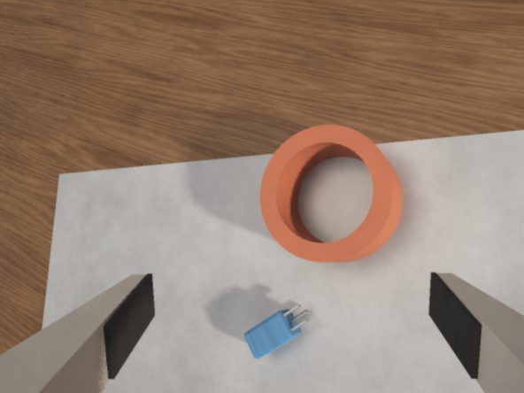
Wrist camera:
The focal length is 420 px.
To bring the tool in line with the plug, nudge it left.
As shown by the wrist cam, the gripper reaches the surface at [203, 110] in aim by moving up.
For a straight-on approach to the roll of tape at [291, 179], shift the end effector 0.1 cm right and 0.4 cm up.
